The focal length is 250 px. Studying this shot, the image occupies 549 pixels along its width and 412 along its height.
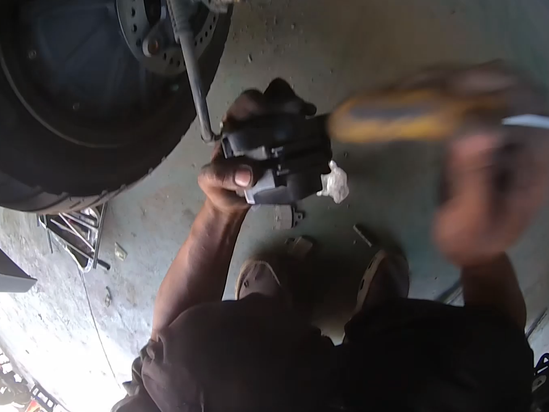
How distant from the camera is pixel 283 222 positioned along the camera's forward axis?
45.7cm

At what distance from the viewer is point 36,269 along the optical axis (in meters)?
0.59

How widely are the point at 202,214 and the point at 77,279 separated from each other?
640mm

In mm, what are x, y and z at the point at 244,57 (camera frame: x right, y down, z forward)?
(-47, -268, 391)

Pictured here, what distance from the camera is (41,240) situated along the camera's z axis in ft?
1.79

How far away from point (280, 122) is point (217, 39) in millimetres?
251

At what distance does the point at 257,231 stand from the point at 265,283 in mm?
100

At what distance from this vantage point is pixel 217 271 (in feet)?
0.97

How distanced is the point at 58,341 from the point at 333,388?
1183mm

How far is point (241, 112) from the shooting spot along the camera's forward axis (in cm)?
19.3

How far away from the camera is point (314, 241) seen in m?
0.46

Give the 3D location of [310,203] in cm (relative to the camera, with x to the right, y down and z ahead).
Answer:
(6.4, -0.4, 44.9)

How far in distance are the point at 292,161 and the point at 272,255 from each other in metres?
0.31

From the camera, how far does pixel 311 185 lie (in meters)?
0.20

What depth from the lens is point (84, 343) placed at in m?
0.65

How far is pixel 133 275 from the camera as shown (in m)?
0.54

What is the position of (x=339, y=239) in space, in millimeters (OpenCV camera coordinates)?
(122, 62, 456)
